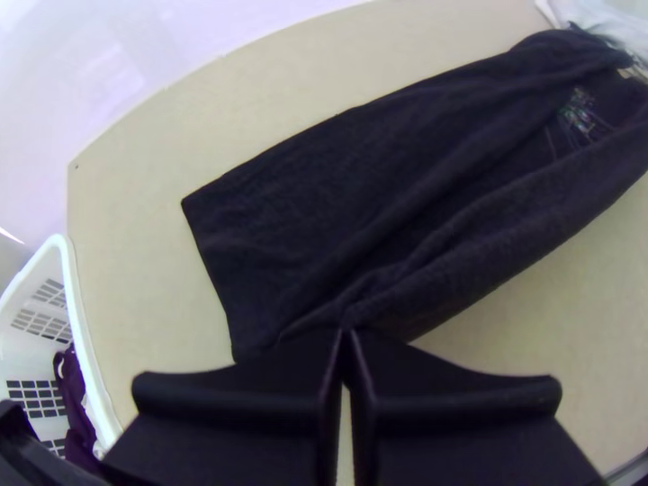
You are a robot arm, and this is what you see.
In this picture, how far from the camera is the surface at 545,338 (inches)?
The surface at 545,338 sits about 8 inches away.
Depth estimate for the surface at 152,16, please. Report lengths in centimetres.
Approximately 34 centimetres.
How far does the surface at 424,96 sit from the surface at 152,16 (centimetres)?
They're about 44 centimetres apart.
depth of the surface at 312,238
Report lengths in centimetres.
25 centimetres from the camera.
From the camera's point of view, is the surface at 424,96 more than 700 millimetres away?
No
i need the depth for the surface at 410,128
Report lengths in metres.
It's about 0.28 metres away.
